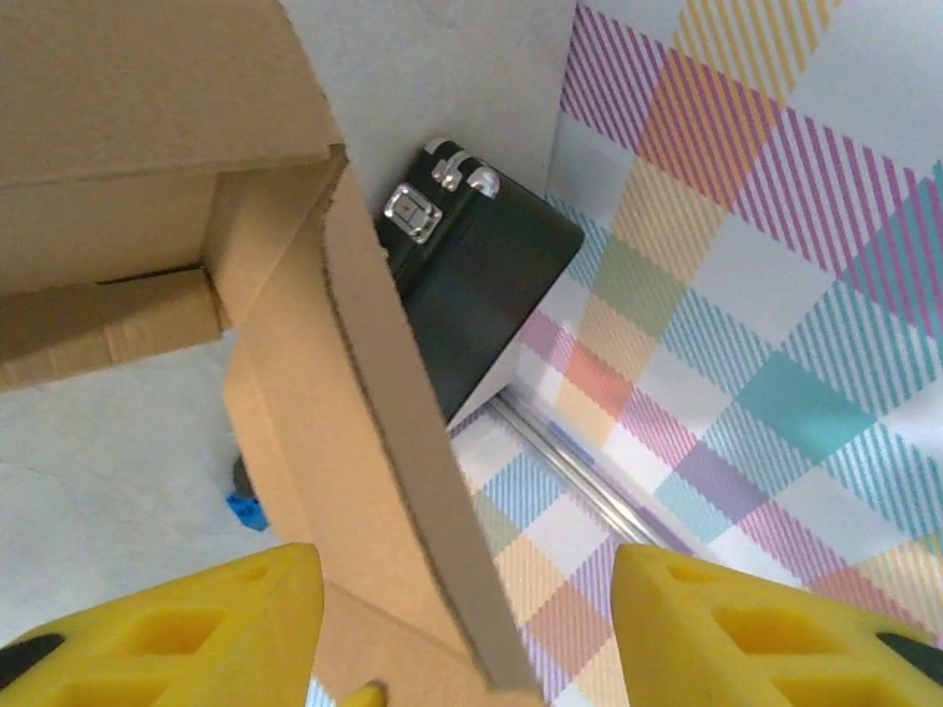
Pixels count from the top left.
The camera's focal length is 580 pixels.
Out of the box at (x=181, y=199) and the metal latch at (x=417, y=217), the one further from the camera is the metal latch.
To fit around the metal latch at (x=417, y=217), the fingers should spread 3 cm.
